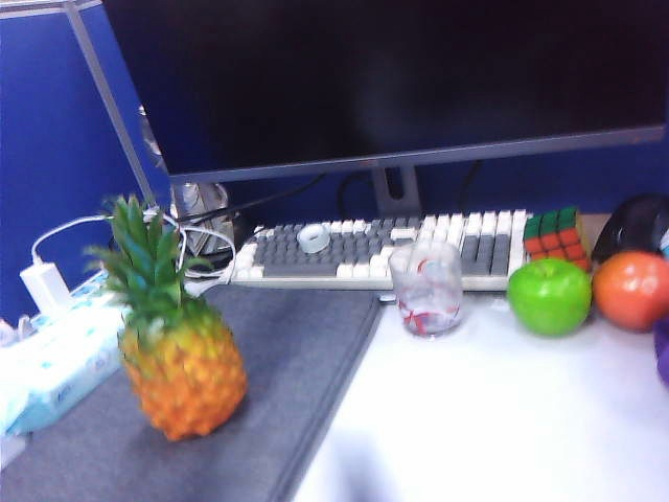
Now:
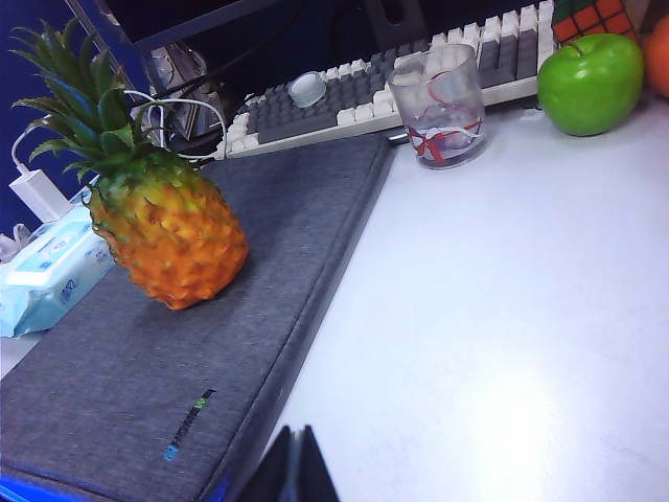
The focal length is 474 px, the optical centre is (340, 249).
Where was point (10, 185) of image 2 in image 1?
[21, 275]
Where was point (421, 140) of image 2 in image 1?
[409, 313]
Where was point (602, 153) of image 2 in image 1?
[555, 357]
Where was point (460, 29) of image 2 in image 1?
[448, 216]
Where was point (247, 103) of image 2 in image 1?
[256, 235]
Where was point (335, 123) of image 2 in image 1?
[334, 275]
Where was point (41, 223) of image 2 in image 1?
[38, 311]
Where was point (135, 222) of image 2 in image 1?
[162, 362]
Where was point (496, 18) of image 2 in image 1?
[478, 214]
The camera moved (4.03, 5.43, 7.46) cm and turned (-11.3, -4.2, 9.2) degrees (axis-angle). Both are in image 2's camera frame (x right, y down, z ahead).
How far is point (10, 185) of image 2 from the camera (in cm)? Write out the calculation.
Same point in image 1: (21, 275)
Lens distortion: small
Without the rotation = (21, 275) rotated by (11.3, 4.2, -9.2) degrees = (70, 228)
Disparity in x = 70 − 10 = 60 px
Pixels from centre = 70 − 340 = -270 px
Depth = (focal length × move right − pixels from centre × move ahead) ÷ disparity = (474 × 4.03 − (-270) × 7.46) ÷ 60 = (1910.22 − (-2014.2)) ÷ 60 = 3924.42 ÷ 60 = 65.4 cm
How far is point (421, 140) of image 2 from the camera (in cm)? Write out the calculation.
Same point in image 1: (409, 313)
Lens distortion: small
Without the rotation = (409, 313) rotated by (11.3, 4.2, -9.2) degrees = (446, 205)
Disparity in y = 205 − 140 = 65 px
Pixels from centre = 205 − 249 = -44 px
Depth = (focal length × move down − pixels from centre × move ahead) ÷ disparity = (474 × 5.43 − (-44) × 7.46) ÷ 65 = (2573.82 − (-328.24)) ÷ 65 = 2902.06 ÷ 65 = 44.6 cm
